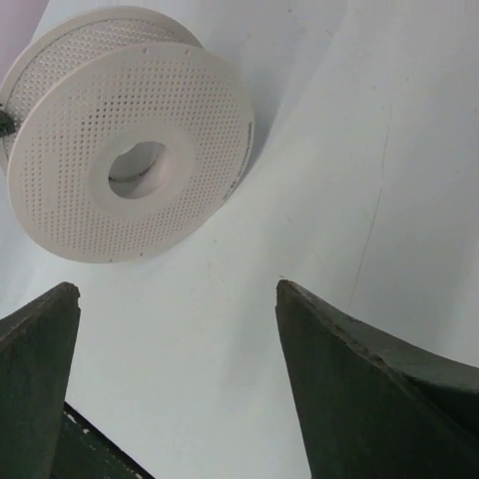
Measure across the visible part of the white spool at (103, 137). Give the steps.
Actual size: about 18.1 cm
Opposite edges: (7, 165), (249, 96)
Size in the image = sqrt((249 - 7)^2 + (165 - 96)^2) = 252 px
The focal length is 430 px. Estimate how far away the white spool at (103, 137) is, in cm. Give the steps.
Depth = focal length * actual size / size in the image = 430 * 18.1 / 252 = 30.9 cm
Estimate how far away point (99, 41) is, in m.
0.27
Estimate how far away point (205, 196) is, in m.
0.38
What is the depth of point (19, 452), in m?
0.09
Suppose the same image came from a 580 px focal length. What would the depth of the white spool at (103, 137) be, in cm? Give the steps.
Depth = focal length * actual size / size in the image = 580 * 18.1 / 252 = 41.7 cm
